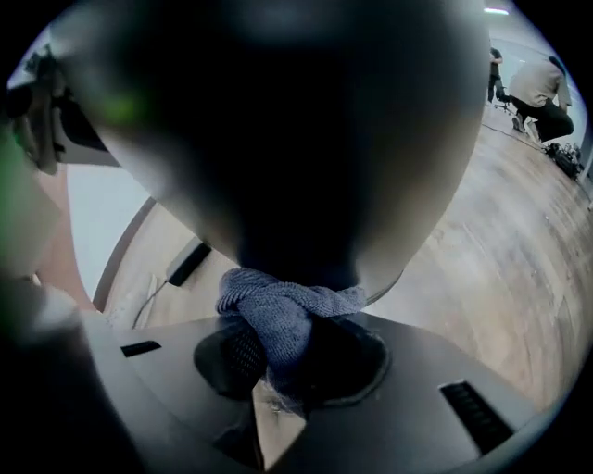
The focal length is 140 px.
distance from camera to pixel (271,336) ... 6.3 cm.
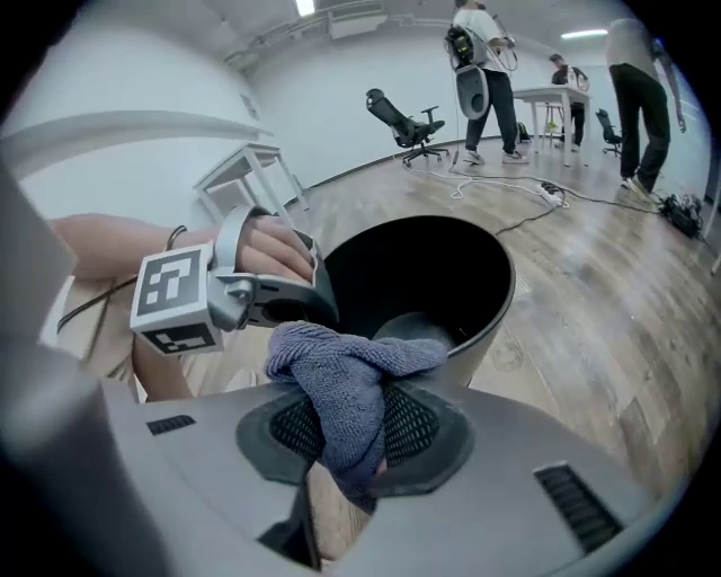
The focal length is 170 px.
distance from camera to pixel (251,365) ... 46.3 cm.
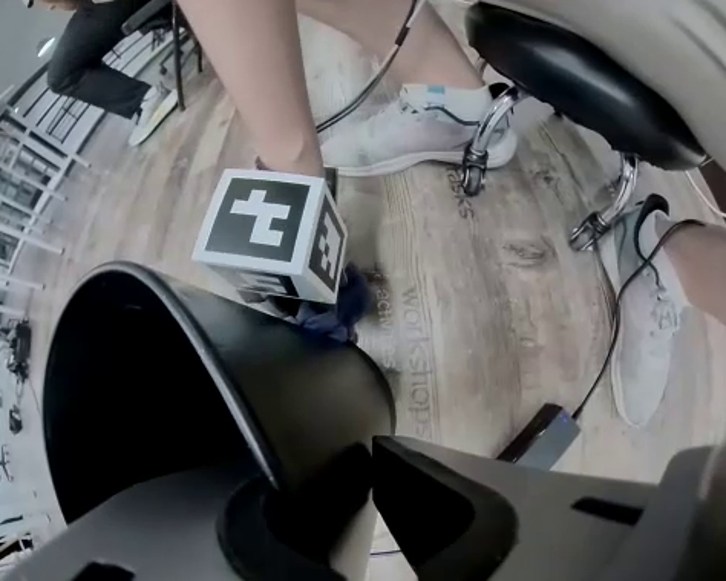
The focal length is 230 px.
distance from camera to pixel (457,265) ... 30.2 cm.
